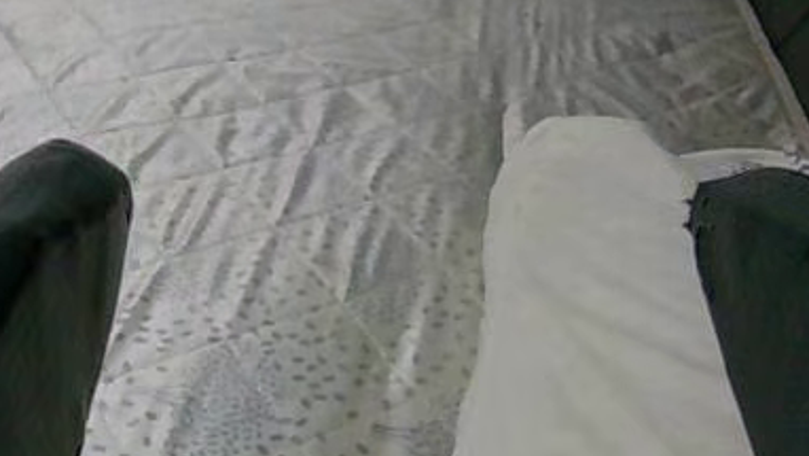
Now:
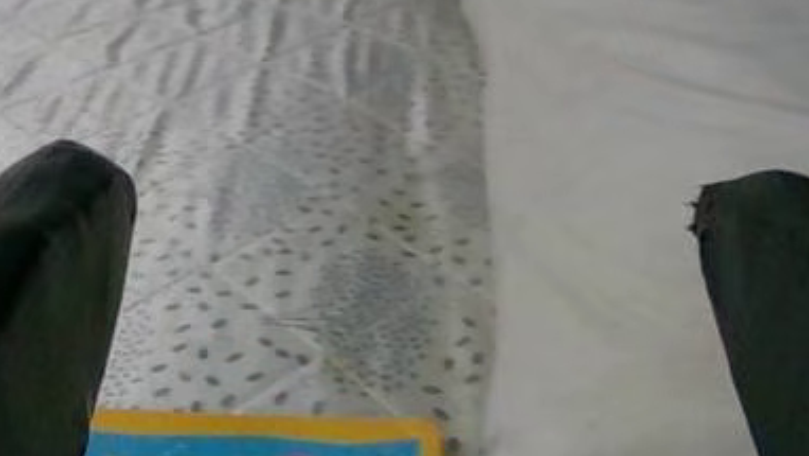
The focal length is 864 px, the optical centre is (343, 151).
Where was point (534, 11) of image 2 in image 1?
[530, 350]
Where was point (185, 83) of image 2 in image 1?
[192, 234]
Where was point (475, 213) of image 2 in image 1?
out of view
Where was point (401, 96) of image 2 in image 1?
[398, 314]
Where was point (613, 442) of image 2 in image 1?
out of view
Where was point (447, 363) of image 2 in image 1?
out of view
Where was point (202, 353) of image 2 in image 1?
out of view
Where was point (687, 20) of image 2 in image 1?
out of view
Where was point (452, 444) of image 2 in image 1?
out of view
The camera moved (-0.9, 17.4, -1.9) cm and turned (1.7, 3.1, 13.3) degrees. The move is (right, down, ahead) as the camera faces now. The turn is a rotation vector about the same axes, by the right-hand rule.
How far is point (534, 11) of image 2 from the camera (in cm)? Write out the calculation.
In image 1: (530, 350)
Lens distortion: small
Without the rotation = (530, 350) rotated by (-1.7, -3.1, -13.3) degrees = (526, 332)
Disparity in y = 332 - 11 = 321 px
Pixels from centre = 332 - 151 = 181 px
Depth = (focal length · move down - pixels from centre · move ahead) / disparity = (864 · 17.4 - 181 · (-1.9)) / 321 = (15033.6 - (-343.9)) / 321 = 15377.5 / 321 = 47.9 cm
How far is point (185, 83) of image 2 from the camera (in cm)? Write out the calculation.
In image 1: (192, 234)
Lens distortion: small
Without the rotation = (192, 234) rotated by (-1.7, -3.1, -13.3) degrees = (170, 299)
Disparity in y = 299 - 83 = 216 px
Pixels from centre = 299 - 151 = 148 px
Depth = (focal length · move down - pixels from centre · move ahead) / disparity = (864 · 17.4 - 148 · (-1.9)) / 216 = (15033.6 - (-281.2)) / 216 = 15314.8 / 216 = 70.9 cm
